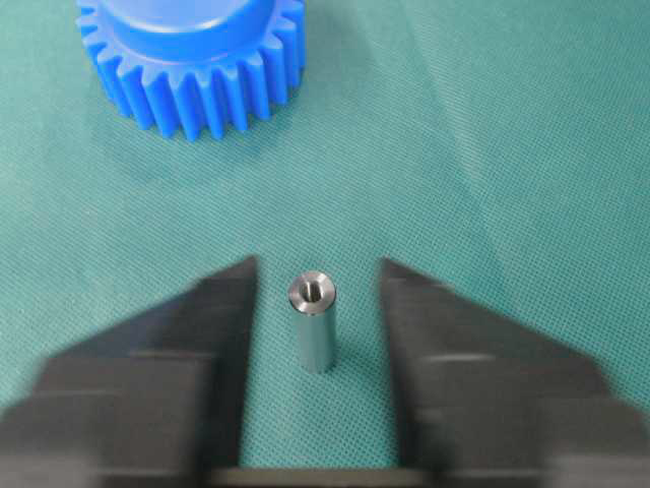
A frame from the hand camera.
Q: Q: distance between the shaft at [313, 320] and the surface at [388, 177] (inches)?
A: 3.3
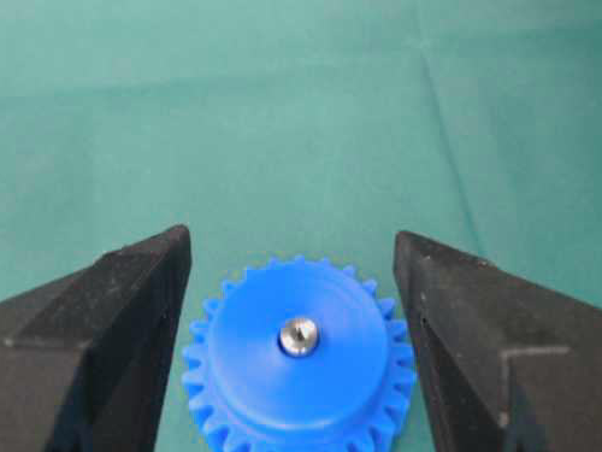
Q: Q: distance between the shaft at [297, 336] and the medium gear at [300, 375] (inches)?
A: 0.5
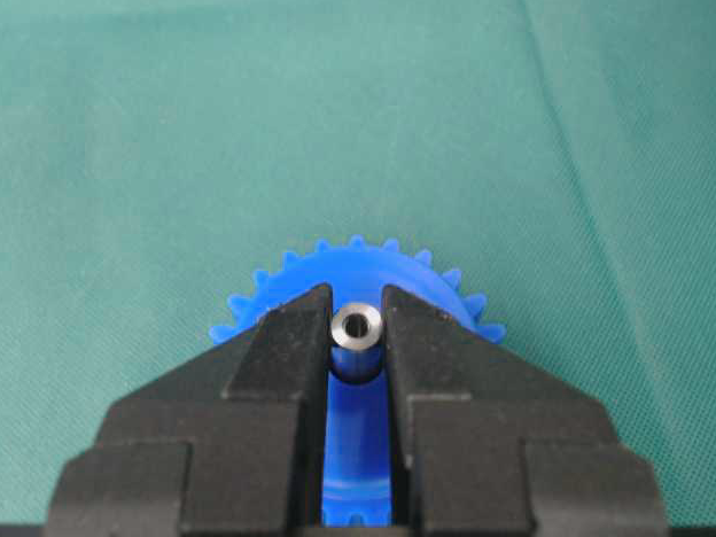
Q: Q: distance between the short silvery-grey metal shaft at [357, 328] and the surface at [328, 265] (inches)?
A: 1.5
